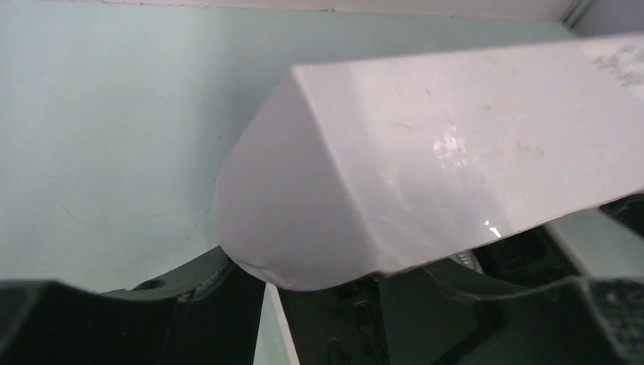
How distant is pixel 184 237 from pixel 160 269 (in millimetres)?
35

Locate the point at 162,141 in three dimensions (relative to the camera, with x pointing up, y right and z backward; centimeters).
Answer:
(4.8, -18.8, -37.7)

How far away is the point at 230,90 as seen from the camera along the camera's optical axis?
44.1cm

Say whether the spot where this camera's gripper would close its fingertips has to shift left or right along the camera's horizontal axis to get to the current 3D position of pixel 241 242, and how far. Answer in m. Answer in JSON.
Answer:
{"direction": "left", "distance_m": 0.023}

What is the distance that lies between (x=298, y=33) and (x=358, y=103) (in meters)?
0.512

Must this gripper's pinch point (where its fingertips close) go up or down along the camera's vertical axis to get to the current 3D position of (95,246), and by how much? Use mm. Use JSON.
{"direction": "down", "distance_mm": 40}

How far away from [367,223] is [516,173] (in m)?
0.047

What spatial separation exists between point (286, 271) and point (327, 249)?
16 millimetres

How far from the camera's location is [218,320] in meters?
0.077

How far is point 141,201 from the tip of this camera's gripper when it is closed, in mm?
259

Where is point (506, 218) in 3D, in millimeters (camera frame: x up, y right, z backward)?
(-9, 48, -85)

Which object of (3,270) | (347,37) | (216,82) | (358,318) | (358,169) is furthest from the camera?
(347,37)

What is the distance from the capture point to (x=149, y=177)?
0.347m

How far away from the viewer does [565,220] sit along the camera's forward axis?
0.395m

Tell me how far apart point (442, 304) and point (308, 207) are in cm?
3.9

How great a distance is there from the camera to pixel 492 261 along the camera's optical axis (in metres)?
0.295

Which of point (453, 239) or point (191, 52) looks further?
point (191, 52)

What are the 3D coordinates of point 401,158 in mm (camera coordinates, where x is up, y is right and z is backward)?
(6, 20, -85)

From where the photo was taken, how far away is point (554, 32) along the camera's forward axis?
2.277 feet

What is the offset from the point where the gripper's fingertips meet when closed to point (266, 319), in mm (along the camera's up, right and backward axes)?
(-100, -49, -134)

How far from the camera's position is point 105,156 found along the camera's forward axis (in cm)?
35.4

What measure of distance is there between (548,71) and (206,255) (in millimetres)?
126

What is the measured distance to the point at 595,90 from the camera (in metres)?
0.110

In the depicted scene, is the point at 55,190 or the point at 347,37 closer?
the point at 55,190

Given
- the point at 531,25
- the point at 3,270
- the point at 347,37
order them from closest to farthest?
the point at 3,270
the point at 347,37
the point at 531,25

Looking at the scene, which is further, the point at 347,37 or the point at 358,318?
the point at 347,37

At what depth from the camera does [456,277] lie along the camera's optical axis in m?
0.078
